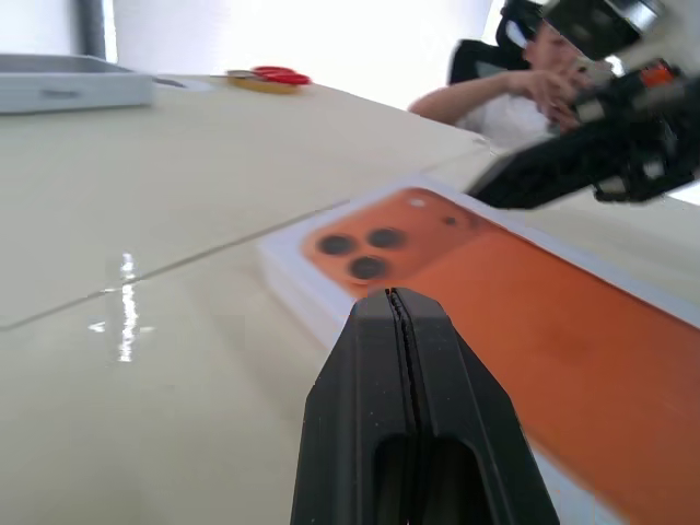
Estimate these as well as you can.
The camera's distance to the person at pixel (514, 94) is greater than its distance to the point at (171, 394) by 78.0 centimetres.
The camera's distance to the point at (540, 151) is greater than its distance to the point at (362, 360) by 13.2 centimetres.
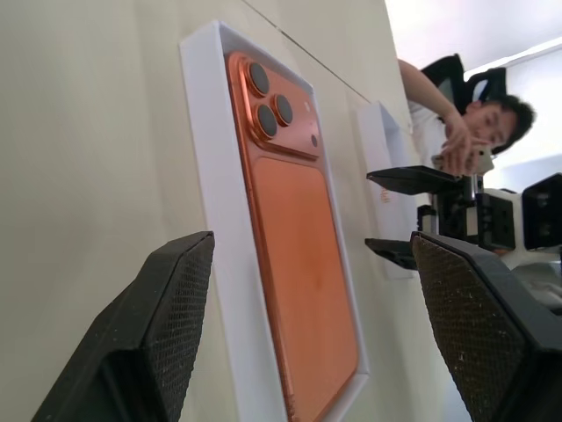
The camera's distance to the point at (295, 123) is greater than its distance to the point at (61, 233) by 10.1 centimetres.
